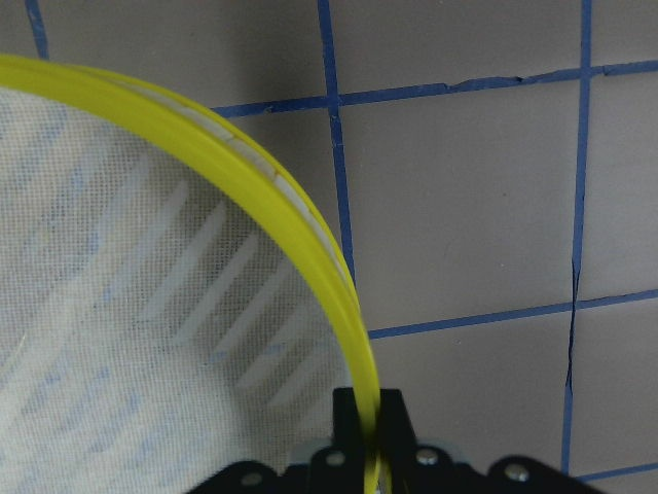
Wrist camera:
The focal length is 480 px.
The range from the camera to pixel (117,385) is 194 mm.
From where the picture was taken, pixel (549,310) is about 509 mm away.
The distance between the lens and pixel (156,368) is 192 mm.
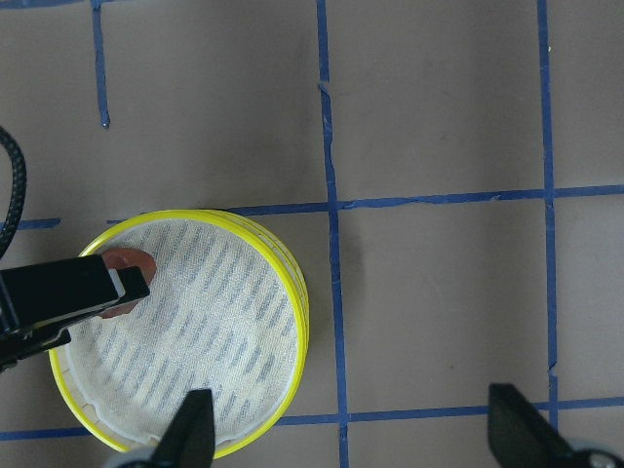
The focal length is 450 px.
The range from the camera to pixel (191,382) is 420 mm.
From where the picture was taken, pixel (443,84) is about 487 mm away.
The distance between the lens and pixel (100,449) is 516 mm.
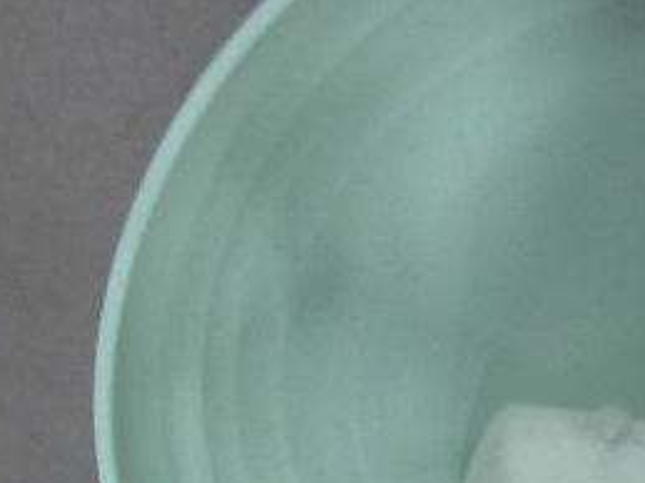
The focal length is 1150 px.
The range from the camera to pixel (344,339) is 202 mm.
From where the picture was taken, pixel (83,65) is about 197 mm away.
The distance between the lens and pixel (506,182) is 193 mm.
